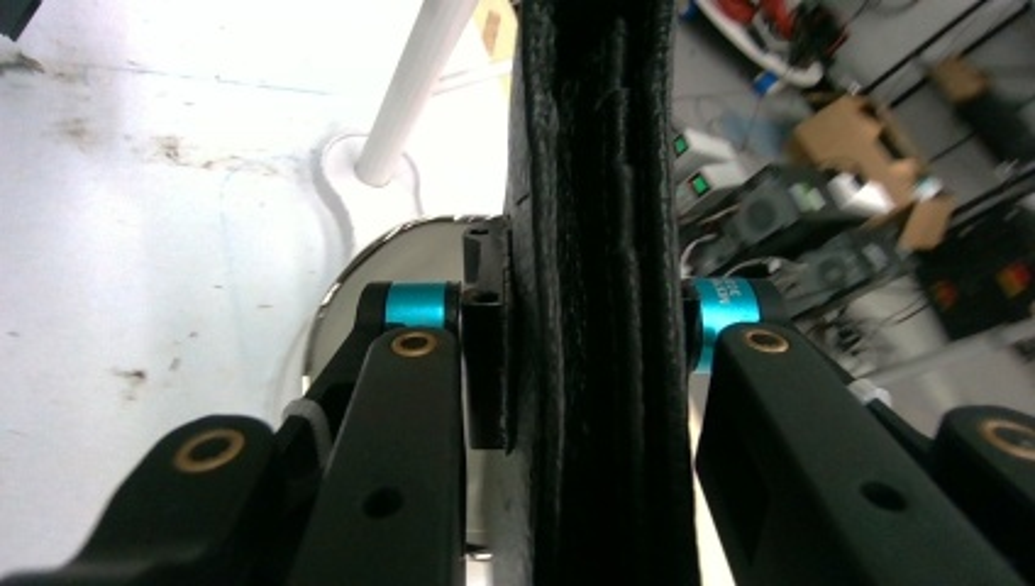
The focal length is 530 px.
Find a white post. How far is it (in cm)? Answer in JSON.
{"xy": [435, 25], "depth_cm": 22.1}
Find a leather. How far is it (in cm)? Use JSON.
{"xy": [591, 487], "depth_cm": 7.0}
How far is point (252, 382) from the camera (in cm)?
23.4
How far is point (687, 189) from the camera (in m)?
1.61
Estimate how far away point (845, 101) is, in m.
2.06
